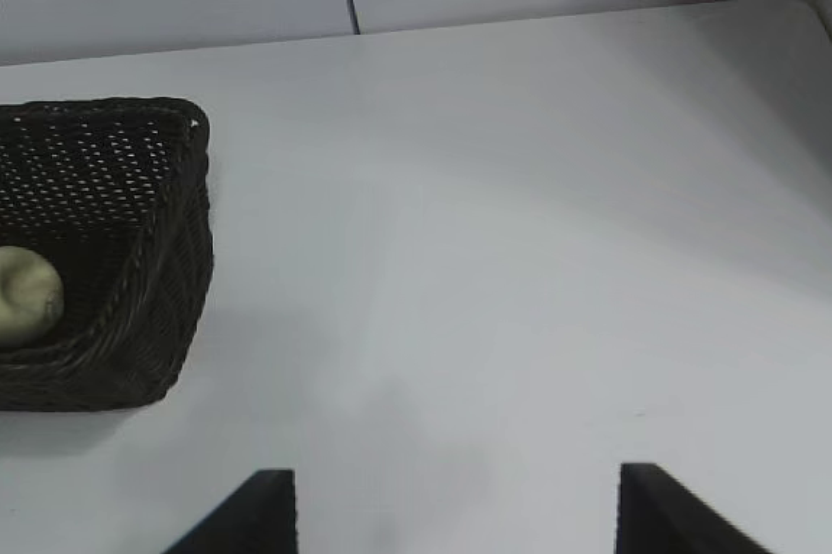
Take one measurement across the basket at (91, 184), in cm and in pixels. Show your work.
Actual size ≈ 17.7 cm
Edge pixels: (93, 101), (93, 410)
Size in the image = 410 - 101 = 309 px
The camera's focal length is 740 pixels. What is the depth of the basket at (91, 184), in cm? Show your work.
Distance = focal length × actual size / size in the image = 740 × 17.7 / 309 = 42.4 cm
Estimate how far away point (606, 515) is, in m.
0.342
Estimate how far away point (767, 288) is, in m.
0.425
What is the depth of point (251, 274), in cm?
47.1
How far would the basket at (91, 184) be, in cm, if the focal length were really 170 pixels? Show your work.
Distance = focal length × actual size / size in the image = 170 × 17.7 / 309 = 9.7 cm
